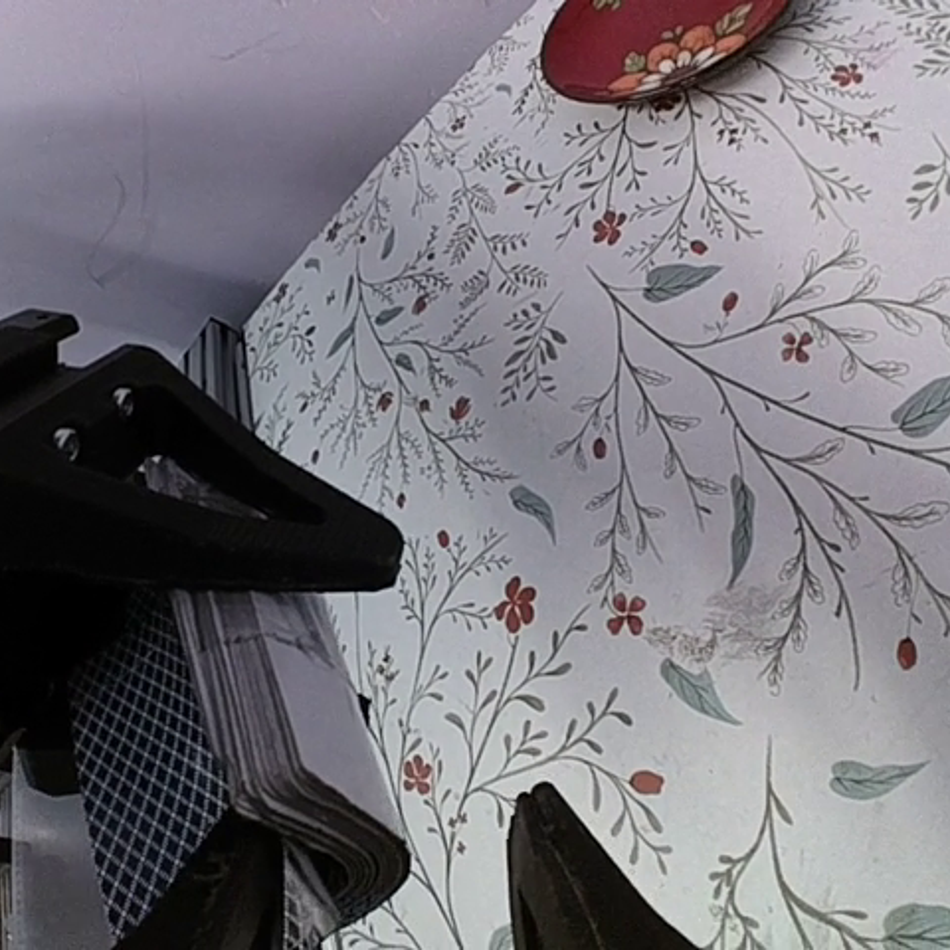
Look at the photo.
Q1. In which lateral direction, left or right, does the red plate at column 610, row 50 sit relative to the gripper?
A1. My answer: right.

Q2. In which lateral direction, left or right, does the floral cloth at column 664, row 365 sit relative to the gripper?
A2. My answer: right.

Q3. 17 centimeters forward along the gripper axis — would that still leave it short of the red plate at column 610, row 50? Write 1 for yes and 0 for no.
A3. 1

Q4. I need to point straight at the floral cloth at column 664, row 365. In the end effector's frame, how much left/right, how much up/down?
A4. You'd move 9.8 centimeters right and 2.5 centimeters up.

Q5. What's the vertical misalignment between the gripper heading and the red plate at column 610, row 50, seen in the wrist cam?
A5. Should be 16.2 centimeters up.

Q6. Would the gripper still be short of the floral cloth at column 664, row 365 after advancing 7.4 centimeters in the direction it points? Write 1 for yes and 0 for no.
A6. 1

